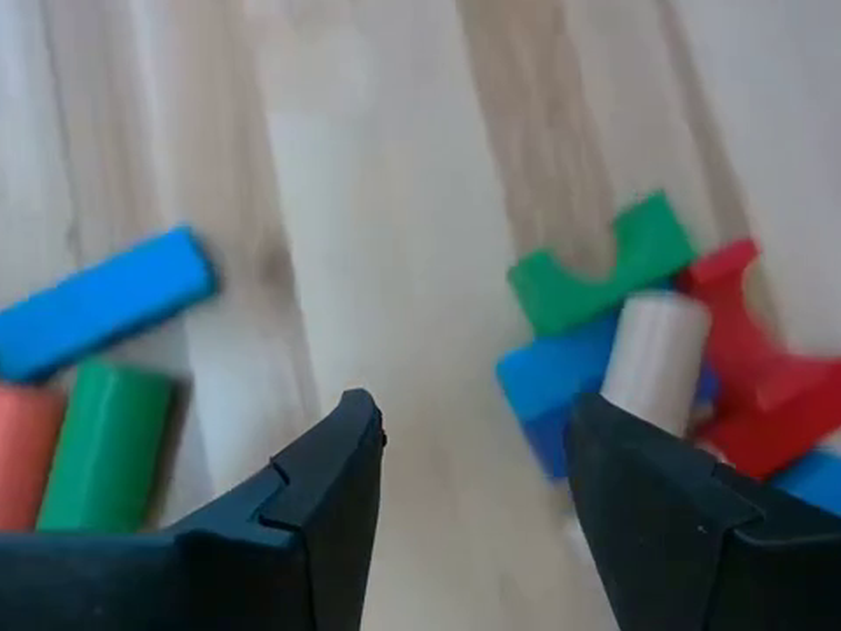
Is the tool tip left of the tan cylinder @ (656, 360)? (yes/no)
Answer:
yes
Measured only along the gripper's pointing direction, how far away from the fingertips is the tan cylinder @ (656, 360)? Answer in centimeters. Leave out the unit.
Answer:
7.5
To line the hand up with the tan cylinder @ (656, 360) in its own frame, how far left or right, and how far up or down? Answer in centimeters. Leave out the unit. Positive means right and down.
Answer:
(6.8, 2.1)
